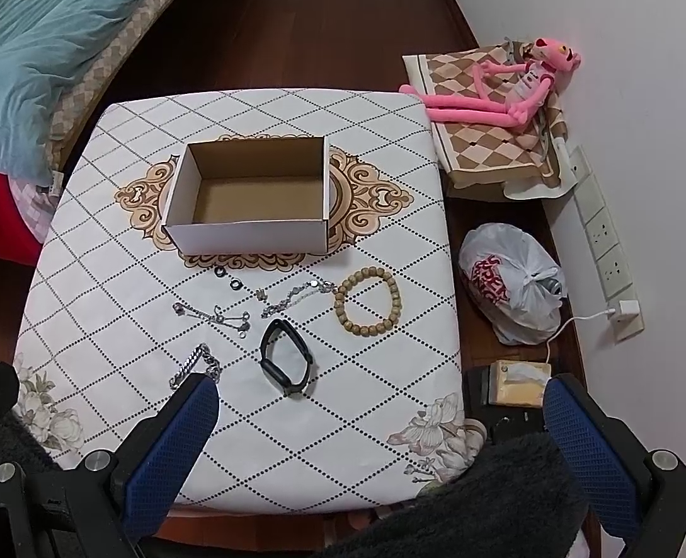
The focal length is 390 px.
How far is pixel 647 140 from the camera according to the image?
0.503 m

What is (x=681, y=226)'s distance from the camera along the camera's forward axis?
1.475 feet

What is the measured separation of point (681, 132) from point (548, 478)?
1.865 feet

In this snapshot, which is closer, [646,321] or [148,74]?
[646,321]

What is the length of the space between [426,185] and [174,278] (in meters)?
0.341

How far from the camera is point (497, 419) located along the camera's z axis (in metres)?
0.747

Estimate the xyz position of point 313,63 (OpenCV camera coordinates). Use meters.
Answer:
(-0.124, -0.783, 1.269)

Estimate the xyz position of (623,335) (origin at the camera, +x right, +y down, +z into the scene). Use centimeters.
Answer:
(54.3, 11.6, 60.9)

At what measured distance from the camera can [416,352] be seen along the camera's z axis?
1.318 feet

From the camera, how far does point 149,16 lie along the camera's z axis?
2.566 ft

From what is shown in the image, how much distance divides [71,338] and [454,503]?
463mm

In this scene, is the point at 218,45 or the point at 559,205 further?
the point at 218,45

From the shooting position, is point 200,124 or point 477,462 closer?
point 477,462

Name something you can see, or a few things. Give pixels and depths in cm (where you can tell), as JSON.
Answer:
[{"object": "white plastic bag", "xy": [513, 282], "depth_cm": 71.9}, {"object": "empty open cardboard box", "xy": [252, 197], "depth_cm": 47.9}, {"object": "pink plush toy", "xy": [530, 90], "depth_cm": 75.9}, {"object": "black watch band", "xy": [288, 357]}, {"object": "thick silver chain", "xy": [195, 367]}, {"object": "wooden bead bracelet", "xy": [368, 302]}]

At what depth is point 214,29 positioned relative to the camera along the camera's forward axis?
138.3cm

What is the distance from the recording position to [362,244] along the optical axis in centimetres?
45.6

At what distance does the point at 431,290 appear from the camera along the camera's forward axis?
16.98 inches

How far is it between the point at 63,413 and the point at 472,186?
0.869 m
